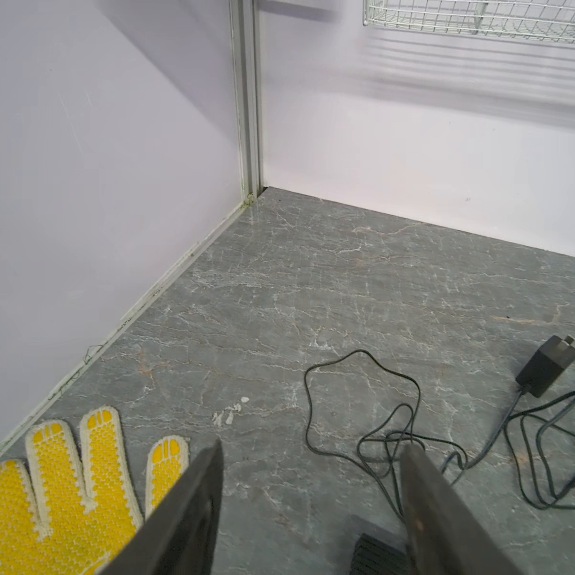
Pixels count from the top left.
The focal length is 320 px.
Q: Estimate the distance between the fingertips and the yellow dotted glove at pixel (63, 493).
(a) 25.2 centimeters
(b) 6.5 centimeters
(c) 16.0 centimeters
(d) 10.2 centimeters
A: a
Q: What is the distance between the camera and the black switch at pixel (376, 554)?
(a) 13.7 centimeters
(b) 20.9 centimeters
A: b
Q: How much should the claw move across and up or down to aim at the black switch at pixel (376, 554)?
(a) right by 4.8 centimeters, up by 15.3 centimeters
(b) left by 4.8 centimeters, up by 15.3 centimeters
(c) left by 4.8 centimeters, down by 15.3 centimeters
(d) right by 4.8 centimeters, down by 15.3 centimeters
A: d
